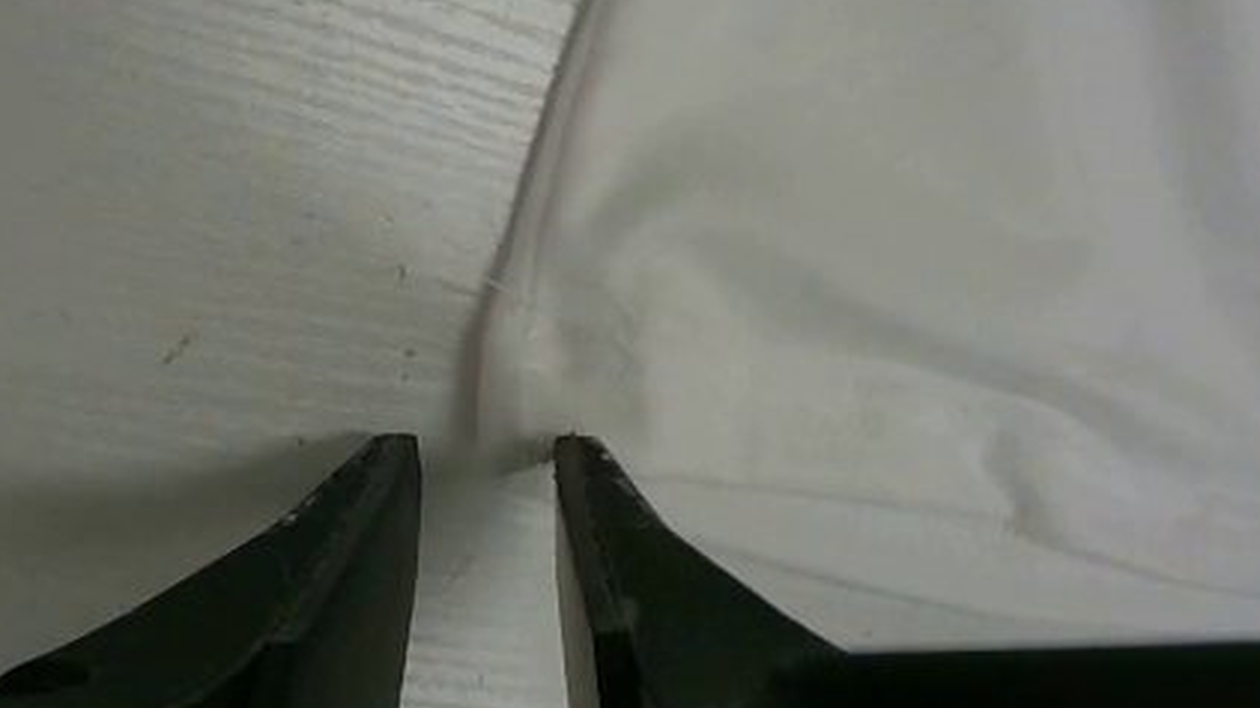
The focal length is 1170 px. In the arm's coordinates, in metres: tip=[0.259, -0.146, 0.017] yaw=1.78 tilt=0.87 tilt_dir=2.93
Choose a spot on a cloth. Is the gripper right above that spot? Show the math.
Cloth: at (1004, 225)
Where the gripper would land: (452, 450)
Offset right in the image: about 0.097 m
Offset up in the image: about 0.029 m
Image right, in the arm's axes = (cos(yaw), sin(yaw)) = (cos(1.78), sin(1.78)) = (-0.208, 0.978)
Image up, in the arm's axes = (-sin(yaw), cos(yaw)) = (-0.978, -0.208)
Move = offset right * image right + offset up * image up = 0.097 * (-0.208, 0.978) + 0.029 * (-0.978, -0.208) = (-0.049, 0.089) m
Target = tip + move = (0.259, -0.146) + (-0.049, 0.089) = (0.210, -0.057) m
Length of the move = sqrt((-0.049)^2 + 0.089^2) = 0.102 m
Lined up (within 0.02 m)? 0.102 >= 0.02, so no
